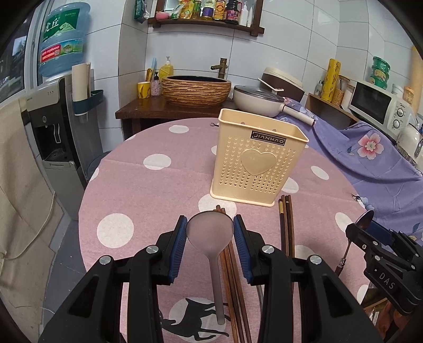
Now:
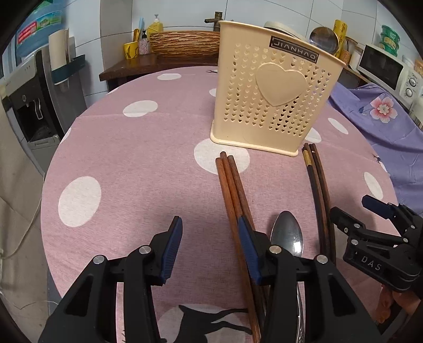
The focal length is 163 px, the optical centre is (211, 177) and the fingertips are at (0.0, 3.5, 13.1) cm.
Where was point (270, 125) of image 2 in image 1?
[251, 187]
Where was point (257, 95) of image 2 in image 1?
[242, 168]
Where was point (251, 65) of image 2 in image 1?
[238, 151]
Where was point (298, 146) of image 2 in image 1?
[273, 199]
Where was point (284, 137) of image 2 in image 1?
[261, 194]
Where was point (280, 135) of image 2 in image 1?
[259, 193]
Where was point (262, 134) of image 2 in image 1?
[246, 192]
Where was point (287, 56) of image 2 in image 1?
[262, 143]
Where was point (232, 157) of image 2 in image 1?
[224, 209]
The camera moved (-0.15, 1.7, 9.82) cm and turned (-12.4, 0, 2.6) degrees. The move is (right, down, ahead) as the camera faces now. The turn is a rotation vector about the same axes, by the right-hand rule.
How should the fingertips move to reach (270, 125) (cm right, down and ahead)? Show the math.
In image 1: (251, 187)
Lens distortion: too large to triangulate
Depth by eye ≈ 18.5 cm
Right of the camera ≈ 7.3 cm
Down from the camera ≈ -6.5 cm
Offset = (right, down, depth) - fingertips = (7.3, -6.5, 18.5) - (0.0, 3.5, 13.1) = (7.3, -10.0, 5.4) cm
Between the fingers? no
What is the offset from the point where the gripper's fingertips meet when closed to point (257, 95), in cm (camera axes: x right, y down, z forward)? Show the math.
In image 1: (242, 168)
Lens distortion: too large to triangulate
Depth by eye ≈ 15.5 cm
Right of the camera ≈ 5.1 cm
Down from the camera ≈ -9.0 cm
Offset = (right, down, depth) - fingertips = (5.1, -9.0, 15.5) - (0.0, 3.5, 13.1) = (5.1, -12.5, 2.4) cm
Between the fingers? no
